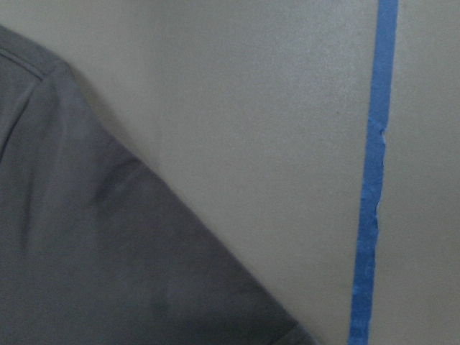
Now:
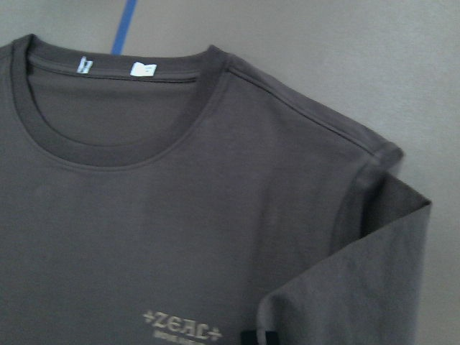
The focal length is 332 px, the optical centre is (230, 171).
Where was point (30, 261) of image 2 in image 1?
out of view
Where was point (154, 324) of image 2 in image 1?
out of view
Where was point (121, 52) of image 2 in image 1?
out of view
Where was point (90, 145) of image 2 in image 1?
out of view
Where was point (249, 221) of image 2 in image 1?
out of view
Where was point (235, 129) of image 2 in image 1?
out of view
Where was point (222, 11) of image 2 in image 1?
out of view
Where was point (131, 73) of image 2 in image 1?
out of view
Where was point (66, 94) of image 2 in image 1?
out of view
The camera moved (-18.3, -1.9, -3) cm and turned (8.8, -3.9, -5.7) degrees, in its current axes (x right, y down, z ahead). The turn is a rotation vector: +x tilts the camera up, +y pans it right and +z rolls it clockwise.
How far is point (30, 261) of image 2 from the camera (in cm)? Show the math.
Match in image 1: out of view, so can't triangulate
Depth by eye ≈ 25.5 cm
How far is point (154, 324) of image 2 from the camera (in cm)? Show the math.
Match in image 1: out of view, so can't triangulate
Depth by eye ≈ 23.0 cm
